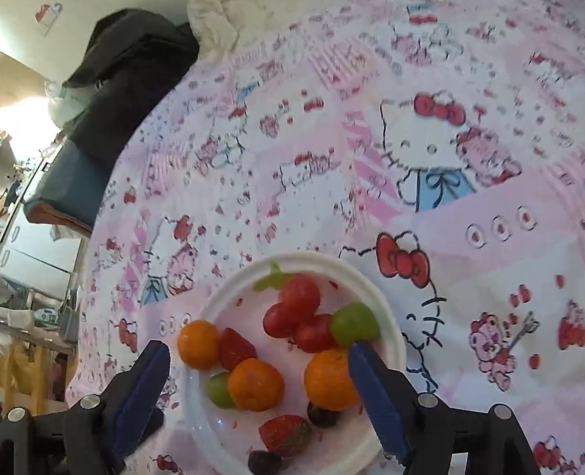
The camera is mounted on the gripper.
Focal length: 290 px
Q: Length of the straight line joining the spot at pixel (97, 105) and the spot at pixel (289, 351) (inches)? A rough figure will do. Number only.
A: 30
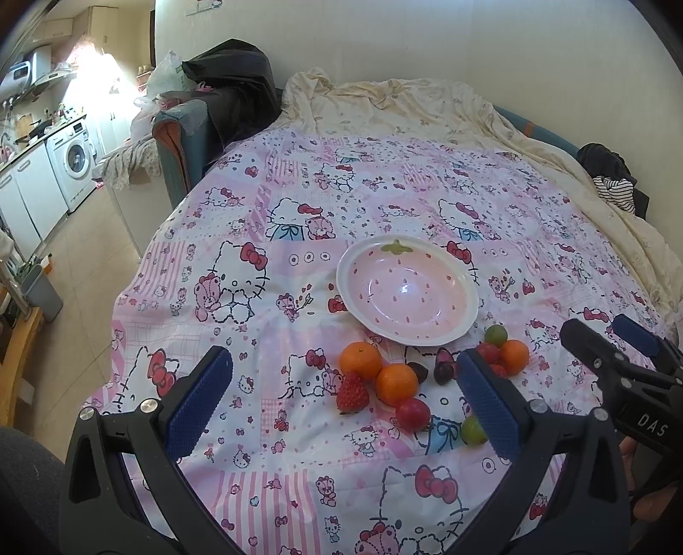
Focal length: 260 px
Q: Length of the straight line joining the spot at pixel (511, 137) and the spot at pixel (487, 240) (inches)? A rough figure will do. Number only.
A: 38
